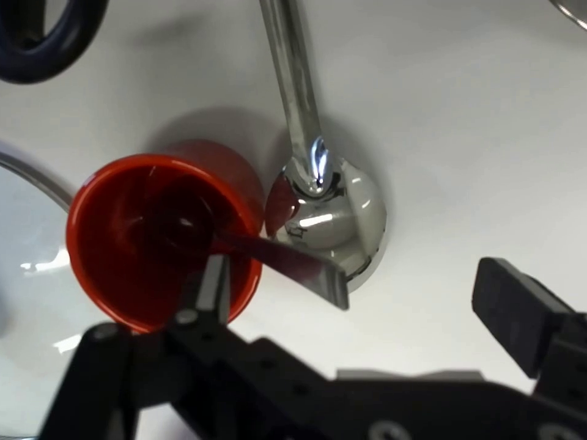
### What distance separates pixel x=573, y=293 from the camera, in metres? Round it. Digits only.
0.29

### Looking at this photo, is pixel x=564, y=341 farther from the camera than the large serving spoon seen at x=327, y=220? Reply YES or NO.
NO

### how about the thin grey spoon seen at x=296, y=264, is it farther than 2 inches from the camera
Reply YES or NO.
YES

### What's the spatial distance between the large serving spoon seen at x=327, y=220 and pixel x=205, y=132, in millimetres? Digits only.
90

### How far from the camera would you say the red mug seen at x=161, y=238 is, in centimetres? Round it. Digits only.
27

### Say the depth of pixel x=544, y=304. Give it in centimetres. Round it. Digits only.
13

